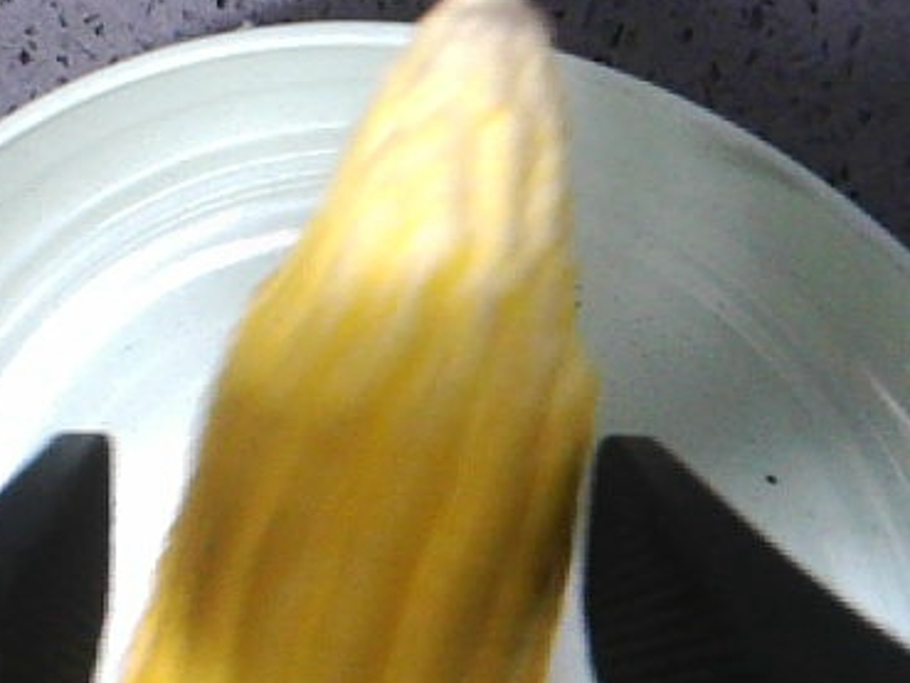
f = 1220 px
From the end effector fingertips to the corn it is 15 mm.
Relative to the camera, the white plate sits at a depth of 197 mm.
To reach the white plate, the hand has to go left.
